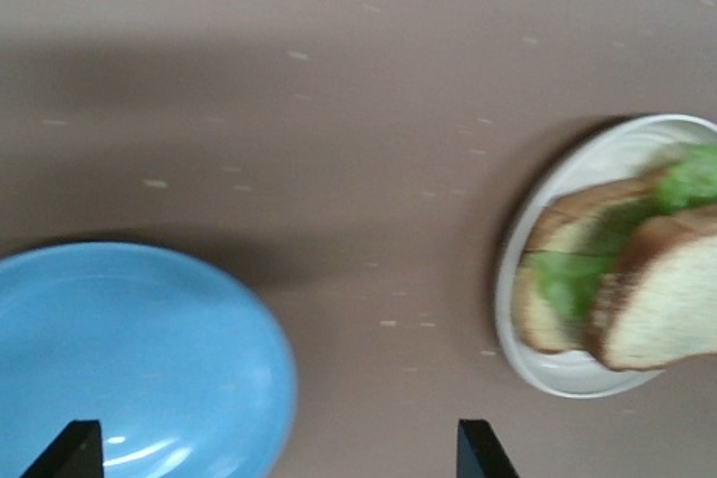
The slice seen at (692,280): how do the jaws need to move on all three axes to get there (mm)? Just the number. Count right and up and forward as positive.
+220, +5, +173

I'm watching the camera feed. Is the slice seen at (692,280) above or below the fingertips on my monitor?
above

